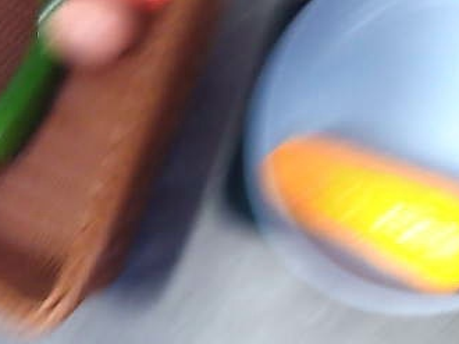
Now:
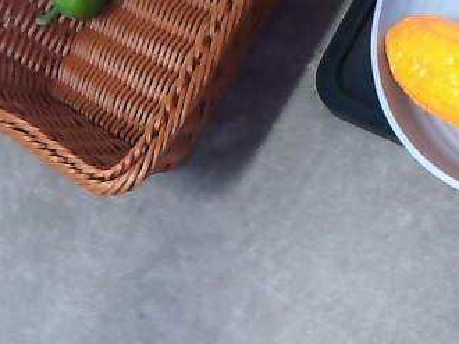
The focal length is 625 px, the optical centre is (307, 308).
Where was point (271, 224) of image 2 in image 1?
[199, 333]
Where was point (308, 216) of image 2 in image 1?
[231, 322]
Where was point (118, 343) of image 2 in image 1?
out of view
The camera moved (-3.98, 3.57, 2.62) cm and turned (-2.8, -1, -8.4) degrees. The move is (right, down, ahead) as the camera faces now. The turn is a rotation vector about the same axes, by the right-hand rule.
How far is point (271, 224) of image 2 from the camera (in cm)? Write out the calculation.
Match in image 1: (199, 333)
Lens distortion: small
With the camera's turn undone = (199, 333) rotated by (2.8, 1, 8.4) degrees = (210, 287)
Disparity in y = 287 - 224 = 63 px
Pixels from centre = 287 - 308 = -21 px
Depth = (focal length * move down - pixels from centre * move ahead) / disparity = (625 * 3.57 - (-21) * 2.62) / 63 = (2231.25 - (-55.02)) / 63 = 2286.27 / 63 = 36.3 cm
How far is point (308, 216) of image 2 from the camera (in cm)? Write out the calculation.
Match in image 1: (231, 322)
Lens distortion: small
With the camera's turn undone = (231, 322) rotated by (2.8, 1, 8.4) degrees = (243, 281)
Disparity in x = 243 - 308 = -65 px
Pixels from centre = 243 - 307 = -64 px
Depth = (focal length * move right - pixels from centre * move ahead) / disparity = (625 * (-3.98) - (-64) * 2.62) / (-65) = (-2487.5 - (-167.68)) / (-65) = -2319.82 / (-65) = 35.7 cm
